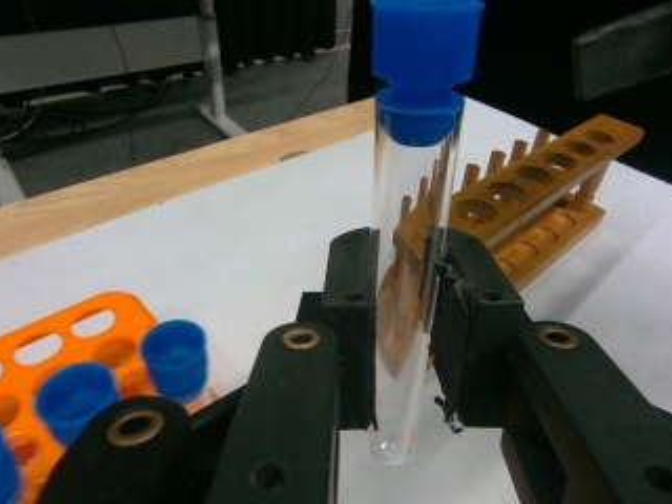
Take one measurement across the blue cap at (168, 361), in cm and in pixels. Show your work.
Actual size ~ 1.5 cm
Edges: (145, 361), (206, 361)
Size in the image = 206 - 145 = 61 px
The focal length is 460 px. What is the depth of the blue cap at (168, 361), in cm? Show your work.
Distance = focal length * actual size / size in the image = 460 * 1.5 / 61 = 11.3 cm
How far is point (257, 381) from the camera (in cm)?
6.2
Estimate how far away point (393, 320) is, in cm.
8.4
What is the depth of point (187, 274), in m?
0.299
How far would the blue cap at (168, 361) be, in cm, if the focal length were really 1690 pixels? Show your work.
Distance = focal length * actual size / size in the image = 1690 * 1.5 / 61 = 41.6 cm
